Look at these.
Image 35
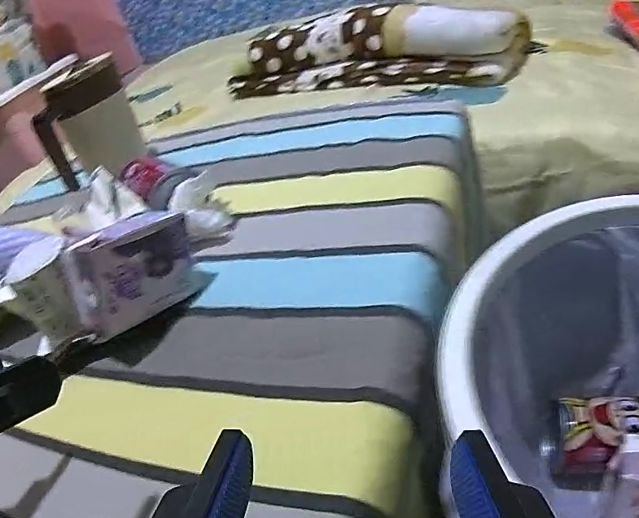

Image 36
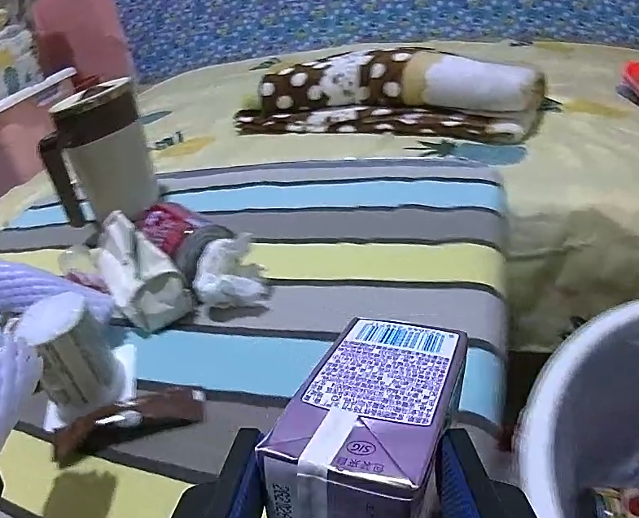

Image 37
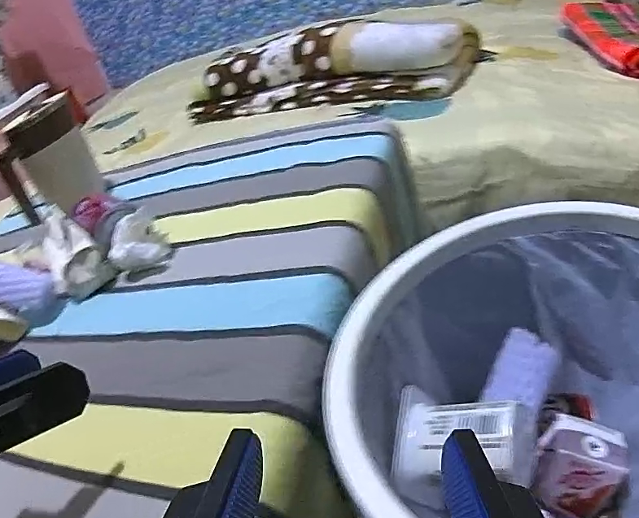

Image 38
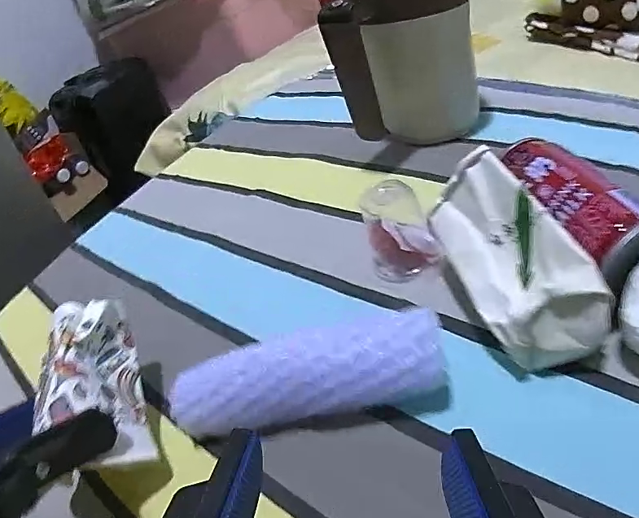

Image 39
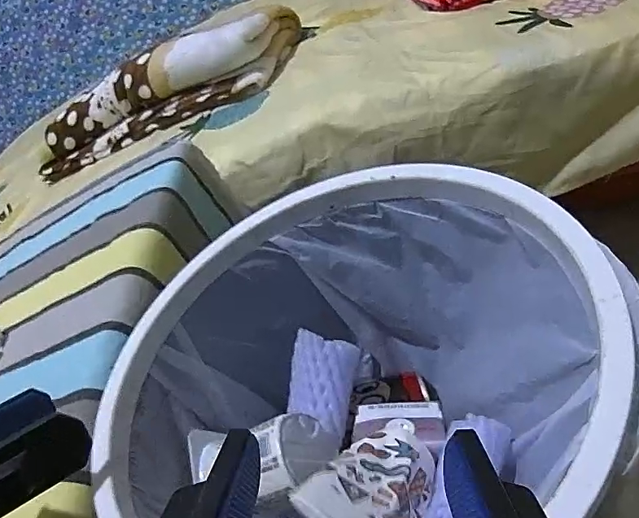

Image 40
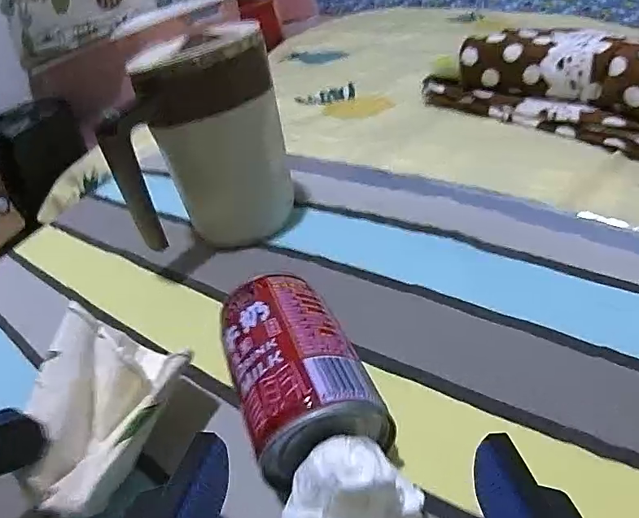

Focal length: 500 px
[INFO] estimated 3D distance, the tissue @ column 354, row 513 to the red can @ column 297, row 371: 0.052 m
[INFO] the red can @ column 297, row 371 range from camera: 0.169 m
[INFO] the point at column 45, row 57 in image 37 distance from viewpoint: 1.574 m
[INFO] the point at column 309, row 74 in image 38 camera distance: 0.715 m
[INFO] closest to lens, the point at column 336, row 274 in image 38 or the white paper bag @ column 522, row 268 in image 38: the white paper bag @ column 522, row 268 in image 38
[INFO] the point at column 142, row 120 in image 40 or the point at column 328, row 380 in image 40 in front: the point at column 328, row 380 in image 40
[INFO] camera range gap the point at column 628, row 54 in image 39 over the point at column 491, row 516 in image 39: 0.391 m
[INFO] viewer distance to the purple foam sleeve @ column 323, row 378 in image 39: 0.278 m
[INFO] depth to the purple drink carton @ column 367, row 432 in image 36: 0.104 m
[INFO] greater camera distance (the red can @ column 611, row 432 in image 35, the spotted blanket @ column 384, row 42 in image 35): the spotted blanket
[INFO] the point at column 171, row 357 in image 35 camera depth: 0.261 m
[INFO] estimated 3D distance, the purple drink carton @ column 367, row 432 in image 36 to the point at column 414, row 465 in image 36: 0.014 m
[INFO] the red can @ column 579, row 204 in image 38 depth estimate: 0.181 m
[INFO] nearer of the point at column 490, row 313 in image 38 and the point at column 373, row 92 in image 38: the point at column 490, row 313 in image 38
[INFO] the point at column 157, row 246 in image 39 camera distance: 0.362 m
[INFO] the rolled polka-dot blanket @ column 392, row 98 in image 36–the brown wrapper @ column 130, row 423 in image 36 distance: 0.663 m
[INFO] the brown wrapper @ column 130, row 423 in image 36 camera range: 0.237 m
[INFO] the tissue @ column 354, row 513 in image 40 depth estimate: 0.145 m
